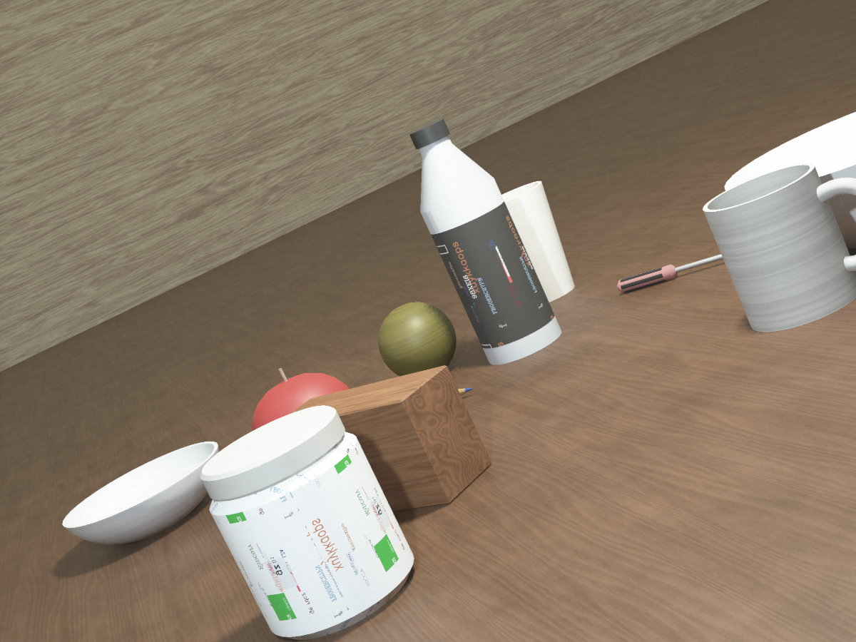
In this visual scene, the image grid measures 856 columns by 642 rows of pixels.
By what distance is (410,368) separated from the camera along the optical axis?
1.034 meters

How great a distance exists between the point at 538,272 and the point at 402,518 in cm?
43.0

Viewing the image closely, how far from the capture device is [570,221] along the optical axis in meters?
1.518

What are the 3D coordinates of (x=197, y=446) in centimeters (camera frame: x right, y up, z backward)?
(-19.3, -10.5, -103.9)

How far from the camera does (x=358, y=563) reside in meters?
0.622

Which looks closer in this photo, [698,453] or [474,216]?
[698,453]

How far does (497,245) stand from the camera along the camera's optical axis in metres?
0.973

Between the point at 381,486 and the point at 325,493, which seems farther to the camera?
the point at 381,486

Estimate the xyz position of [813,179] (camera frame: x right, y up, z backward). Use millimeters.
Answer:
(235, 86, -757)

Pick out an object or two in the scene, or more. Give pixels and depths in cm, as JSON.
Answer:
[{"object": "screwdriver", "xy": [658, 275], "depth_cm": 101.6}, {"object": "bottle", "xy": [482, 250], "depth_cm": 97.1}]

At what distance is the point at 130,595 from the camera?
2.767 feet

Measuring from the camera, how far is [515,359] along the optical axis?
0.991 m

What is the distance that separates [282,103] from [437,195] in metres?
2.538

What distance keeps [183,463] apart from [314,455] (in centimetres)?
45.9

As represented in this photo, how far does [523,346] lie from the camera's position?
3.236 feet

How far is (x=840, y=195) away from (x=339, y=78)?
9.093 feet

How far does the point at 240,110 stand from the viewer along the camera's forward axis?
3.393 m
